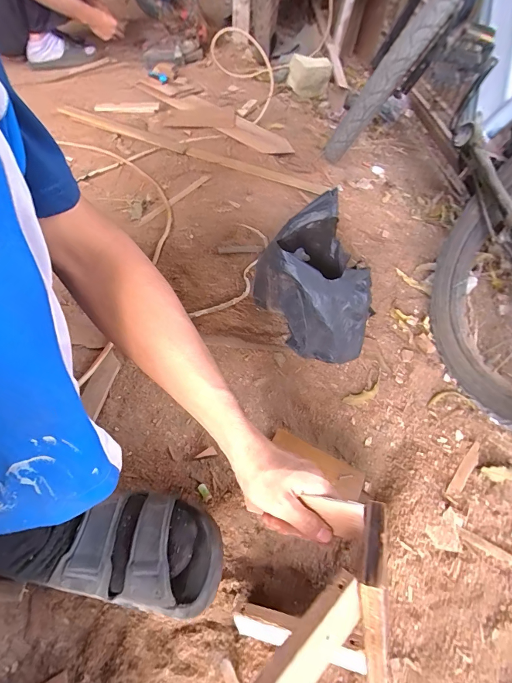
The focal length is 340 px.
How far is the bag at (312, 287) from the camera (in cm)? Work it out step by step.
Endpoints: (334, 188), (334, 364)
Real size ≈ 27.0 cm
Apparent size = 364 − 188 = 176 px
Depth = focal length × real size ÷ apparent size = 340 × 27.0 ÷ 176 = 52.2 cm
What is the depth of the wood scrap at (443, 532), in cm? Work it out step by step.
Endpoints: (448, 507), (448, 552)
Real size ≈ 5.9 cm
Apparent size = 552 − 507 = 45 px
Depth = focal length × real size ÷ apparent size = 340 × 5.9 ÷ 45 = 44.6 cm
